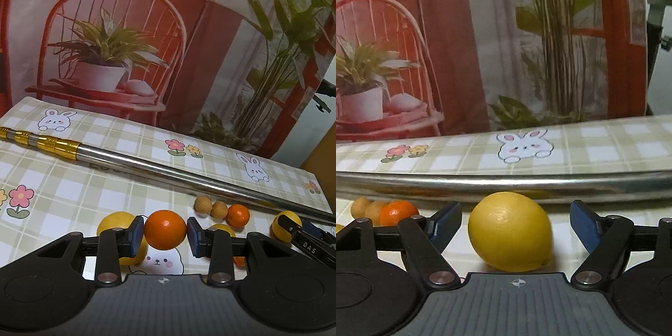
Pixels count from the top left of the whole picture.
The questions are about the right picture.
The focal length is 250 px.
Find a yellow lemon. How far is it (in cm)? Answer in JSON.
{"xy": [510, 230], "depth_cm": 15.3}
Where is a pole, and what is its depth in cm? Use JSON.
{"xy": [494, 182], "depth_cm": 22.7}
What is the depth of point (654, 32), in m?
0.683
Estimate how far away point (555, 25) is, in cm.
50.0
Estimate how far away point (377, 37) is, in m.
0.500
